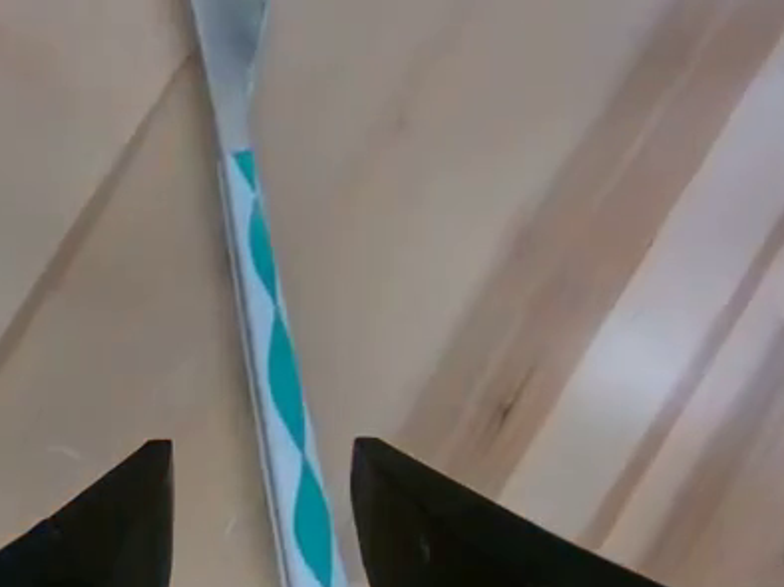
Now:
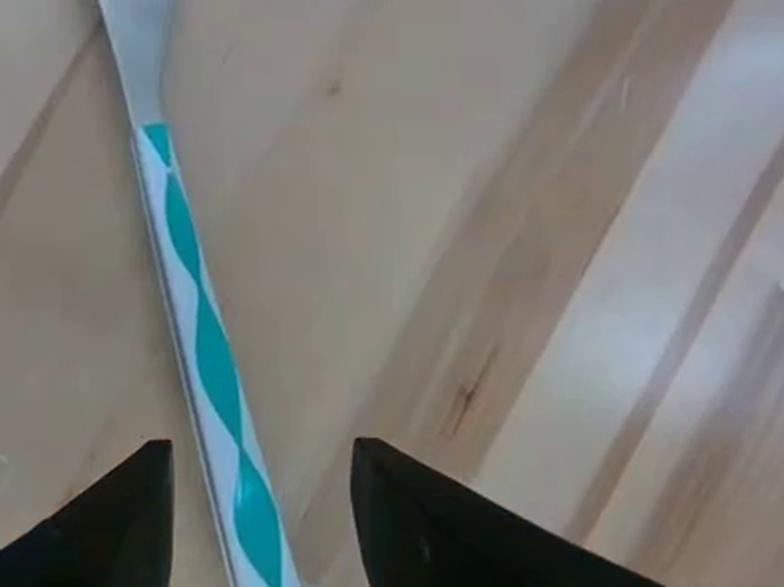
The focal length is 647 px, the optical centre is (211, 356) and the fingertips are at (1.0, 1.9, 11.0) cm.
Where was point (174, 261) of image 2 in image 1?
[253, 282]
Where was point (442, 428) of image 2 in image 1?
[479, 441]
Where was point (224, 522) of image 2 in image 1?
[282, 524]
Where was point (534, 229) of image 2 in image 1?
[574, 258]
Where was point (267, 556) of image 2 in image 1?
[319, 556]
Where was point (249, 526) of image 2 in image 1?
[305, 528]
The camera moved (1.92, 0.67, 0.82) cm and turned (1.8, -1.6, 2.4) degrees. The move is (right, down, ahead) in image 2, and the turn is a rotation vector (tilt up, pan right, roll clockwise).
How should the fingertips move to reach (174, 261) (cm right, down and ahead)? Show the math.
In image 1: (253, 282)
Lens distortion: small
Corrected for the turn = (253, 282) rotated by (-1.8, 1.6, -2.4) degrees = (268, 300)
Parallax in x = 268 - 174 = 94 px
Pixels from centre = 268 - 211 = 57 px
Depth = (focal length × move right - pixels from centre × move ahead) / parallax = (647 × 1.92 - 57 × 0.82) / 94 = (1242.24 - 46.74) / 94 = 1195.5 / 94 = 12.7 cm
Right of the camera = (x - centre x) × depth / focal length = (174 - 211) × 12.7 / 647 = -0.7 cm
Down from the camera = (y - centre y) × depth / focal length = (261 - 356) × 12.7 / 647 = -1.9 cm
Offset = (right, down, depth) - fingertips = (-0.7, -1.9, 12.7) - (1.0, 1.9, 11.0) = (-1.7, -3.8, 1.7) cm
Would closing now pinch that exact spot? no
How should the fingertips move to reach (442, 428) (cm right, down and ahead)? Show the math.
In image 1: (479, 441)
Lens distortion: small
Corrected for the turn = (479, 441) rotated by (-1.8, 1.6, -2.4) degrees = (505, 451)
Parallax in x = 505 - 442 = 63 px
Pixels from centre = 505 - 211 = 294 px
Depth = (focal length × move right - pixels from centre × move ahead) / parallax = (647 × 1.92 - 294 × 0.82) / 63 = (1242.24 - 241.08) / 63 = 1001.16 / 63 = 15.9 cm
Right of the camera = (x - centre x) × depth / focal length = (442 - 211) × 15.9 / 647 = 5.7 cm
Down from the camera = (y - centre y) × depth / focal length = (428 - 356) × 15.9 / 647 = 1.8 cm
Offset = (right, down, depth) - fingertips = (5.7, 1.8, 15.9) - (1.0, 1.9, 11.0) = (4.7, -0.1, 4.9) cm
Would closing now pinch that exact spot? no
